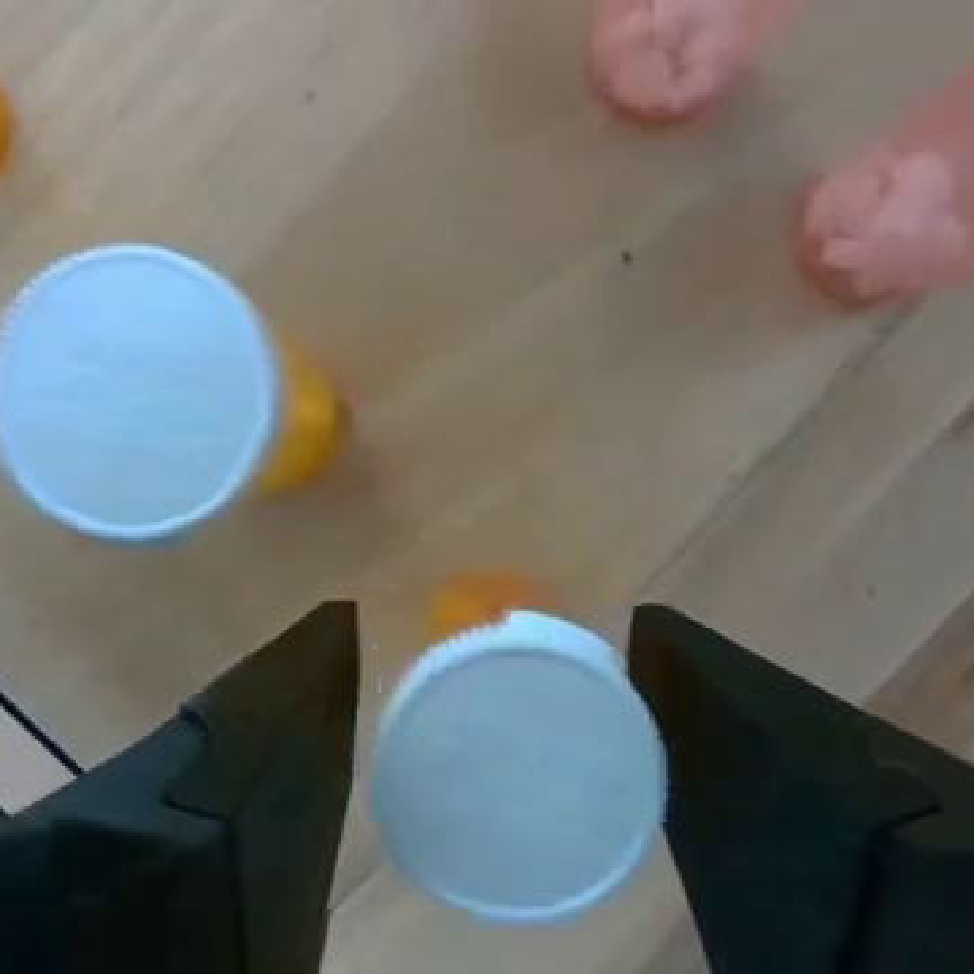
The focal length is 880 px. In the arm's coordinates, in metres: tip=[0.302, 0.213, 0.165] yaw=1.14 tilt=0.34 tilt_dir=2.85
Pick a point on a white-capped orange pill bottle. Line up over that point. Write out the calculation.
White-capped orange pill bottle: pixel (520, 767)
Spot straight below the gripper: (511, 647)
Gap right in the image ≈ 0.000 m
Gap up in the image ≈ -0.004 m
Image right, in the arm's axes = (cos(yaw), sin(yaw)) = (cos(1.14), sin(1.14)) = (0.418, 0.909)
Image up, in the arm's axes = (-sin(yaw), cos(yaw)) = (-0.909, 0.418)
Move = gap right × image right + gap up × image up = 0.000 × (0.418, 0.909) + (-0.004) × (-0.909, 0.418) = (0.004, -0.002) m
Target = tip + move = (0.302, 0.213) + (0.004, -0.002) = (0.306, 0.211) m
Distance to move = √(0.004² + (-0.002)²) = 0.004 m
Lined up before the move (within 0.02 m)? 0.004 < 0.02, so yes
